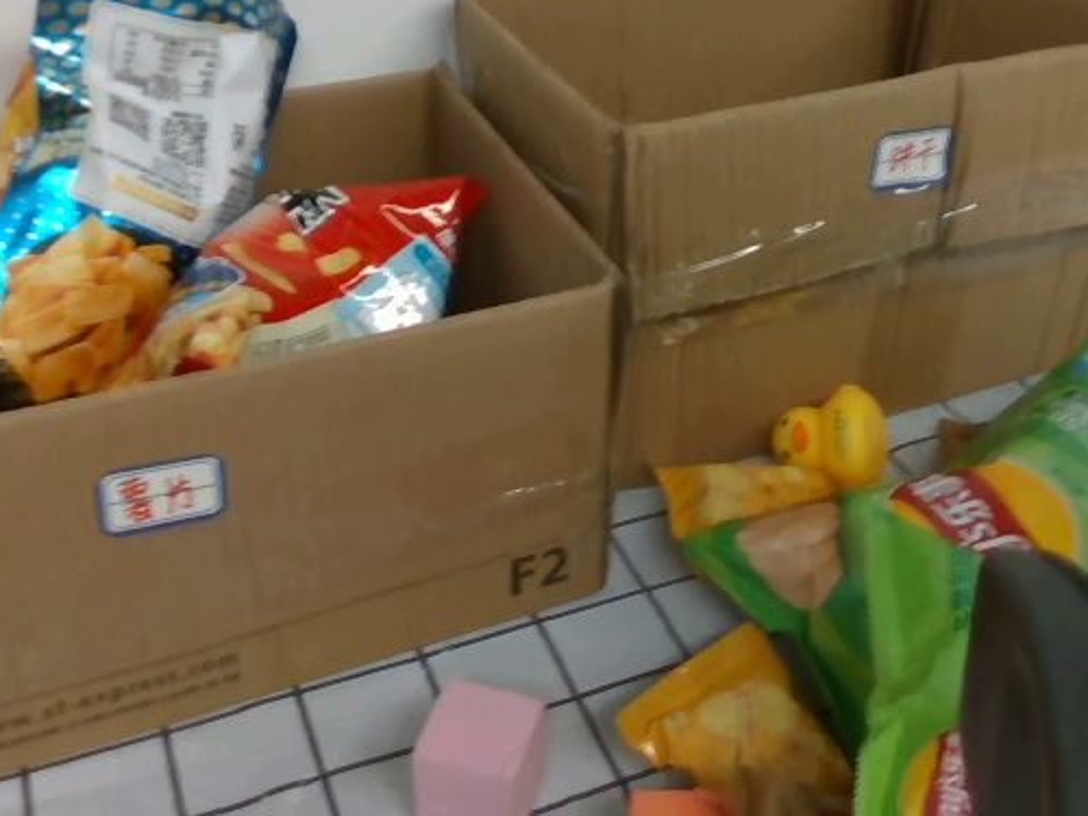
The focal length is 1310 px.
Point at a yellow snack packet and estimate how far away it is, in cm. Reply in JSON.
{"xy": [706, 495], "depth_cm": 55.5}
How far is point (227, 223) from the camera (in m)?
0.534
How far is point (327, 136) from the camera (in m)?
0.611
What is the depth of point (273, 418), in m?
0.424
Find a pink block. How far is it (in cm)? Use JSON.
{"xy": [484, 740], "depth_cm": 44.0}
